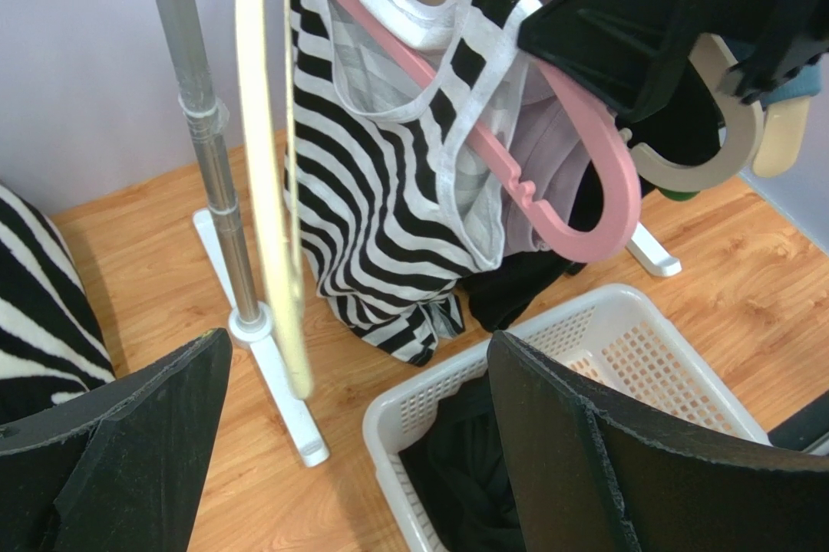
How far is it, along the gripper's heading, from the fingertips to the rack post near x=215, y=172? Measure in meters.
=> 0.214 m.
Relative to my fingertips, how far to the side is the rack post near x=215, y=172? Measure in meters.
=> Left: 0.109 m.
